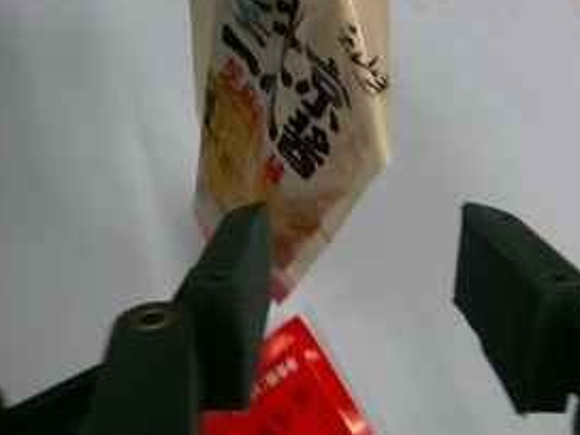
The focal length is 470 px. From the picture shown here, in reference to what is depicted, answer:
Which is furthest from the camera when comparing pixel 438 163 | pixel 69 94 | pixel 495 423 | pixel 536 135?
pixel 536 135

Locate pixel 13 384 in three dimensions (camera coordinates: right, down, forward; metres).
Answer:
(-0.118, 0.072, 0.209)

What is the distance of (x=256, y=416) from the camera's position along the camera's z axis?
0.20m

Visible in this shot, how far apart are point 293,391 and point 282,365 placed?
0.040 feet

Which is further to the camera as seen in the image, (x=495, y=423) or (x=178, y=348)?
(x=495, y=423)

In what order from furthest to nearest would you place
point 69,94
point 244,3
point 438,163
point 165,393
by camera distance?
point 438,163 → point 69,94 → point 244,3 → point 165,393

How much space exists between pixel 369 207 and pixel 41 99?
19.9 centimetres

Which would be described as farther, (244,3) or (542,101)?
(542,101)

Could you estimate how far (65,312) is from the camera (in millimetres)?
225

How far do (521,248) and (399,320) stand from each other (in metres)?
0.18

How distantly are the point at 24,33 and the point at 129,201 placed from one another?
5.24 inches

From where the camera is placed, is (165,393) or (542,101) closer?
(165,393)

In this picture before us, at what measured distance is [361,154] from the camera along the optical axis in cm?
8.7

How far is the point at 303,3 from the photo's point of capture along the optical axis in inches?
3.28

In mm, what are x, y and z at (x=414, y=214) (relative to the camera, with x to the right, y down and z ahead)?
(77, -2, 278)

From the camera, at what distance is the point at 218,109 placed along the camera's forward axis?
0.442 ft

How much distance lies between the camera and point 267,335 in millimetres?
235

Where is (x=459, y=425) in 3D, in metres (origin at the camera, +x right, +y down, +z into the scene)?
(0.086, 0.105, 0.229)

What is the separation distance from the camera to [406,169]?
0.29 meters

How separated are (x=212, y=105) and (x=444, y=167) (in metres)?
0.20

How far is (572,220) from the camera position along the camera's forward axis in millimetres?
295

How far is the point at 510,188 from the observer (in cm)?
29.9

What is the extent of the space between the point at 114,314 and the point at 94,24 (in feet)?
0.62
